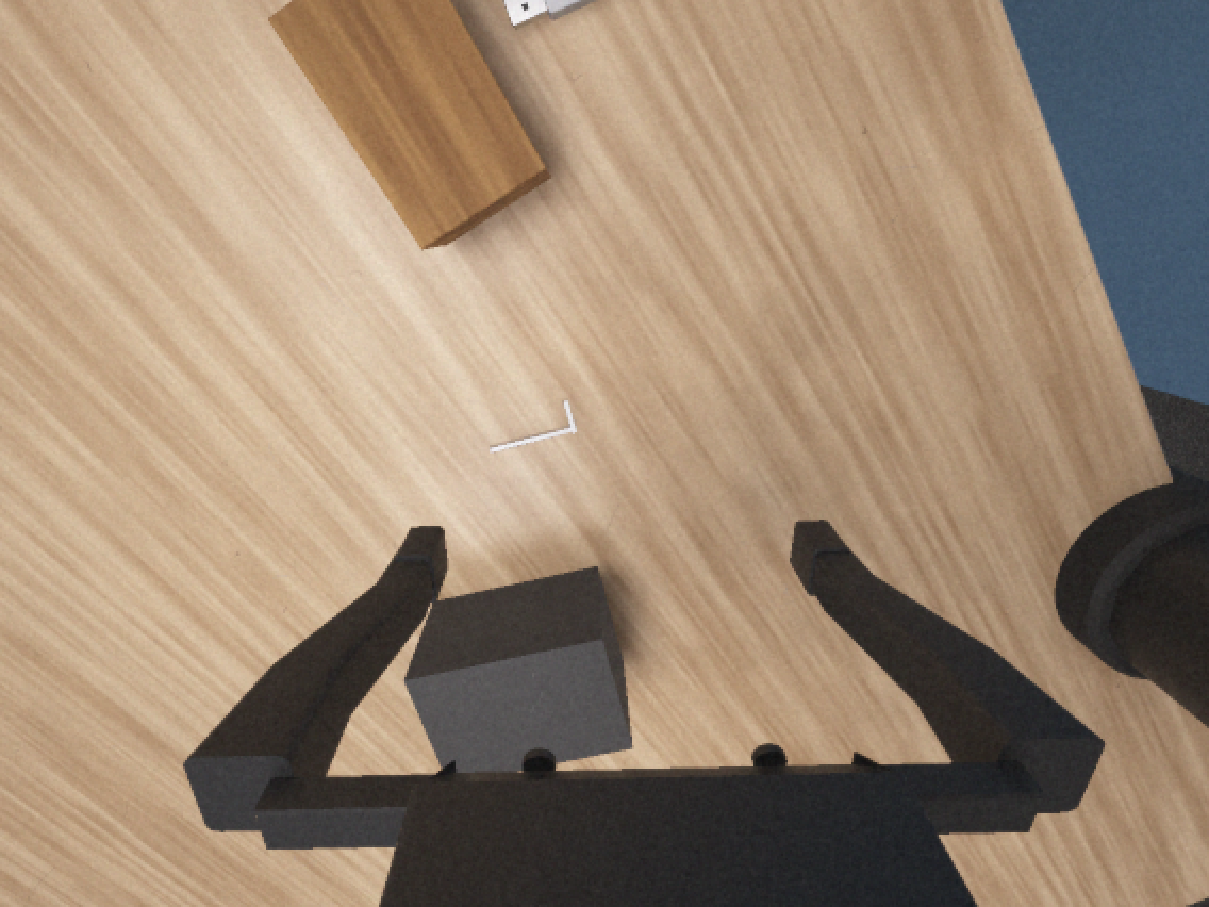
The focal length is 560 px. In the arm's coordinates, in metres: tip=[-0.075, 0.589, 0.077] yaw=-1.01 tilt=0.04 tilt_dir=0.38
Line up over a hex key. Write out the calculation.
Hex key: pixel (541, 435)
Spot straight below the gripper: (605, 443)
Offset right in the image: about -0.025 m
Offset up in the image: about 0.005 m
Image right, in the arm's axes = (cos(yaw), sin(yaw)) = (cos(-1.01), sin(-1.01)) = (0.532, -0.847)
Image up, in the arm's axes = (-sin(yaw), cos(yaw)) = (0.847, 0.532)
Move = offset right * image right + offset up * image up = -0.025 * (0.532, -0.847) + 0.005 * (0.847, 0.532) = (-0.009, 0.024) m
Target = tip + move = (-0.075, 0.589) + (-0.009, 0.024) = (-0.084, 0.613) m
Length of the move = sqrt((-0.009)^2 + 0.024^2) = 0.026 m
Lined up before moving (within 0.02 m)? 0.026 >= 0.02, so no
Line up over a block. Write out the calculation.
Block: pixel (522, 675)
Spot straight below the gripper: (605, 443)
Offset right in the image: about -0.033 m
Offset up in the image: about -0.073 m
Image right, in the arm's axes = (cos(yaw), sin(yaw)) = (cos(-1.01), sin(-1.01)) = (0.532, -0.847)
Image up, in the arm's axes = (-sin(yaw), cos(yaw)) = (0.847, 0.532)
Move = offset right * image right + offset up * image up = -0.033 * (0.532, -0.847) + (-0.073) * (0.847, 0.532) = (-0.079, -0.011) m
Target = tip + move = (-0.075, 0.589) + (-0.079, -0.011) = (-0.154, 0.578) m
Length of the move = sqrt((-0.079)^2 + (-0.011)^2) = 0.080 m
Lined up before moving (within 0.02 m)? 0.080 >= 0.02, so no
